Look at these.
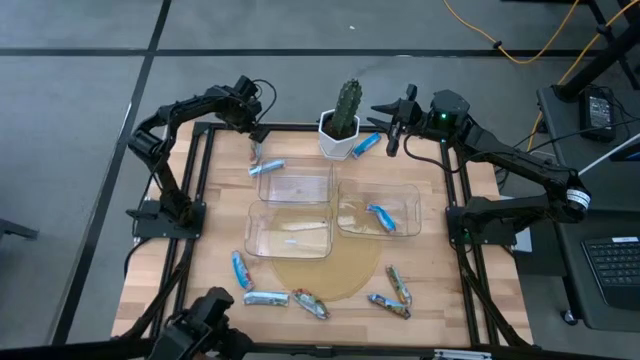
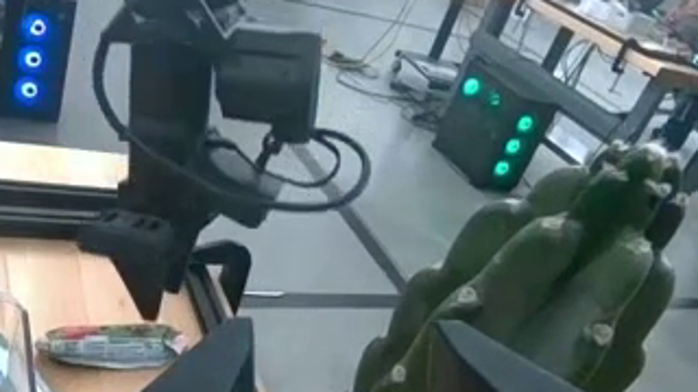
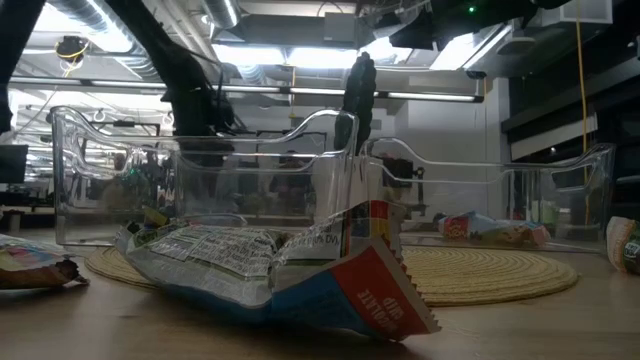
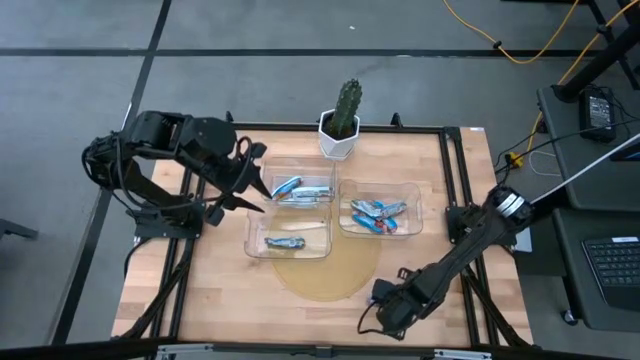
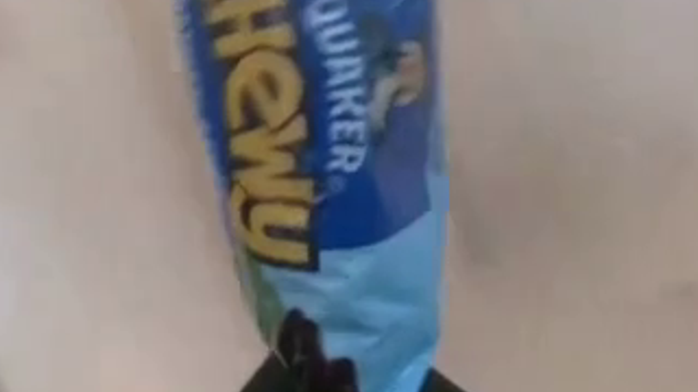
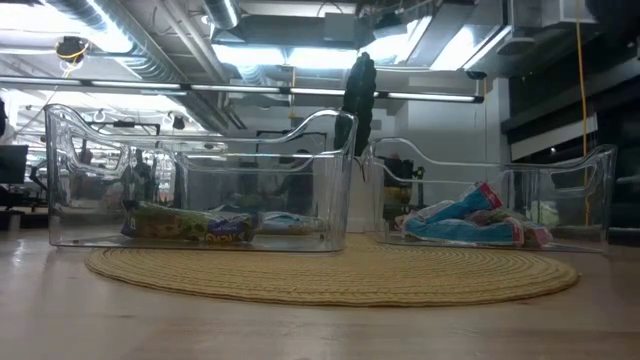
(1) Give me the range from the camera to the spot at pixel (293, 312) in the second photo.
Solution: The distance between the lens and the spot at pixel (293, 312) in the second photo is 217.8 centimeters.
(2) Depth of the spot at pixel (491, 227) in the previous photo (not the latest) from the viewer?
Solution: From where the picture was taken, the spot at pixel (491, 227) in the previous photo (not the latest) is about 13.5 centimeters away.
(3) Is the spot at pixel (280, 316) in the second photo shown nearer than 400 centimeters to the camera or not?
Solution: yes
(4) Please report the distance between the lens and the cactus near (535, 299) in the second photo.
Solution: The cactus near (535, 299) in the second photo sits 17.3 centimeters from the camera.
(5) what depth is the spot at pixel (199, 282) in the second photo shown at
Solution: The camera sees the spot at pixel (199, 282) in the second photo shown at a depth of 67.1 centimeters.
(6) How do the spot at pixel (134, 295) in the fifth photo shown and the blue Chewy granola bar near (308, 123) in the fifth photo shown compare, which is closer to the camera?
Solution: Of the spot at pixel (134, 295) in the fifth photo shown and the blue Chewy granola bar near (308, 123) in the fifth photo shown, the lower depth value goes to the blue Chewy granola bar near (308, 123) in the fifth photo shown.
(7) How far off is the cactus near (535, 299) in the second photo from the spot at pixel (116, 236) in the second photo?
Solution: A string stretched from the spot at pixel (116, 236) in the second photo to the cactus near (535, 299) in the second photo would measure 33.5 centimeters.
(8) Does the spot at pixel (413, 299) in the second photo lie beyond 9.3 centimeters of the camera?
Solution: yes
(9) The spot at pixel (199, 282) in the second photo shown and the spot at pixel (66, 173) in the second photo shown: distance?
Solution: The real-world distance between the spot at pixel (199, 282) in the second photo shown and the spot at pixel (66, 173) in the second photo shown is approximately 23.1 centimeters.
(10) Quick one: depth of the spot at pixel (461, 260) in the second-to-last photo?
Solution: The estimated depth of the spot at pixel (461, 260) in the second-to-last photo from the camera is 13.7 centimeters.
